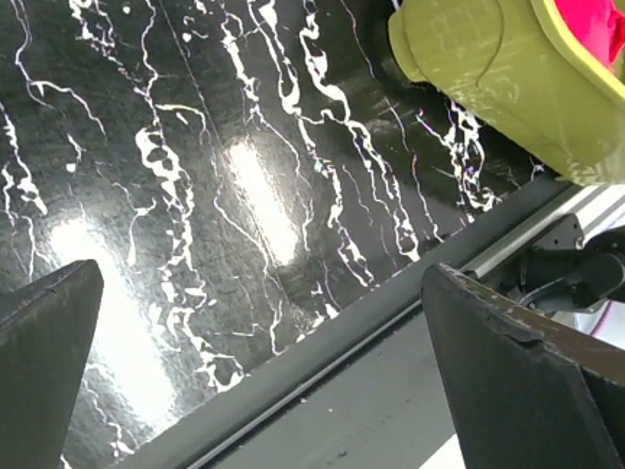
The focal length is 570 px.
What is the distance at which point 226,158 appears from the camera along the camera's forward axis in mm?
436

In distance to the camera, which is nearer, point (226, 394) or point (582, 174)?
point (226, 394)

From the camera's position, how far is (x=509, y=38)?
426 millimetres

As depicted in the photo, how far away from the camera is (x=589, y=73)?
1.384 feet

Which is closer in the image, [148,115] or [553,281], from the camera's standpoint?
[148,115]

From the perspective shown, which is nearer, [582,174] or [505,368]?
[505,368]

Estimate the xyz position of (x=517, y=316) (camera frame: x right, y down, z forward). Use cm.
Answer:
(3.7, 1.5, 10.8)

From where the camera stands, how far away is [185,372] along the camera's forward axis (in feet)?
1.349

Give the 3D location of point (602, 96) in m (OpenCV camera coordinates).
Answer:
(0.226, -0.109, 0.451)

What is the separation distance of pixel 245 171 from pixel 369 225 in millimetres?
130

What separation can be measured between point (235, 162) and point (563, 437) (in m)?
0.378

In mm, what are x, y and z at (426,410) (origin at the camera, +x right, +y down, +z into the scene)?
(102, 158, 528)

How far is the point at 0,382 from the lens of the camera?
3.65 inches

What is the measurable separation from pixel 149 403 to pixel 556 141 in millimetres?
440

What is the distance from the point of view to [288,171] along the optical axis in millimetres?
467

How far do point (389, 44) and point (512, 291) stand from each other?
0.275m

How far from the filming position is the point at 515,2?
1.330ft

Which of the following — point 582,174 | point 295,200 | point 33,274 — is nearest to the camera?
point 33,274

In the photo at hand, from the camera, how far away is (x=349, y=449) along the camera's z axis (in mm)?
482

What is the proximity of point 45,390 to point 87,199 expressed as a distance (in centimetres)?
29.0

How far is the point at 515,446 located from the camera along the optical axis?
0.100 meters

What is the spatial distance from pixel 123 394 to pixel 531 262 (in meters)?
0.415

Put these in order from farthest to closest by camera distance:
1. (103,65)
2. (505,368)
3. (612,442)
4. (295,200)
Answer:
(295,200) > (103,65) > (505,368) > (612,442)
